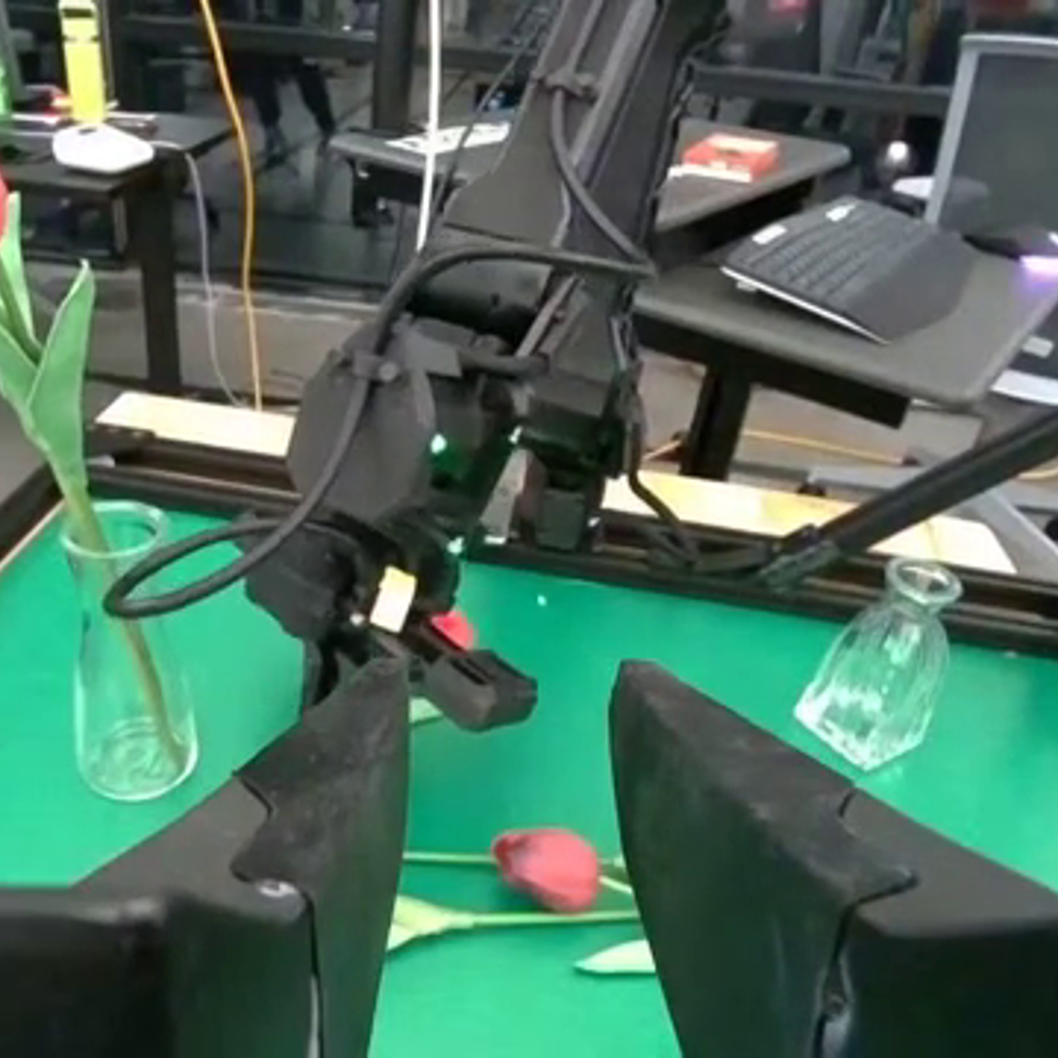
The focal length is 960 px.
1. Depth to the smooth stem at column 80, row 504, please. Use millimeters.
About 380 millimeters.
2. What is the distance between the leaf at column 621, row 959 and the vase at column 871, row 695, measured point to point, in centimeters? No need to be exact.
About 21 centimeters.
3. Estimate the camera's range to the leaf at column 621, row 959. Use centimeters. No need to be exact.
About 41 centimeters.
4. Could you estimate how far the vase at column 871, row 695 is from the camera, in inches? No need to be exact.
About 20 inches.
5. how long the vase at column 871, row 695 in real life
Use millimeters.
About 116 millimeters.
